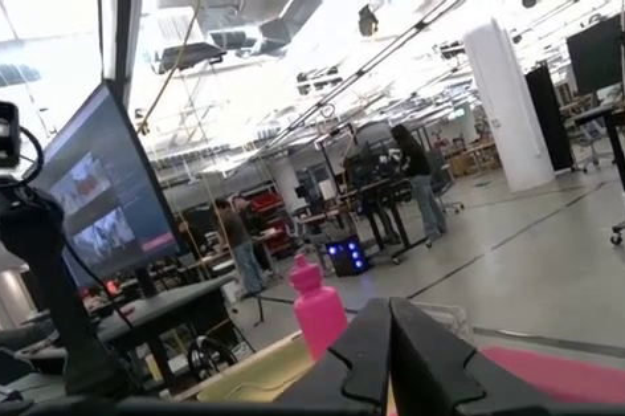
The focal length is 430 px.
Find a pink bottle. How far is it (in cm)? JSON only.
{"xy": [318, 308], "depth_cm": 63.3}
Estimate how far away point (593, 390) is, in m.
0.359
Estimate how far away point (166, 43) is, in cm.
384.8
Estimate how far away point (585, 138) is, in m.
6.570
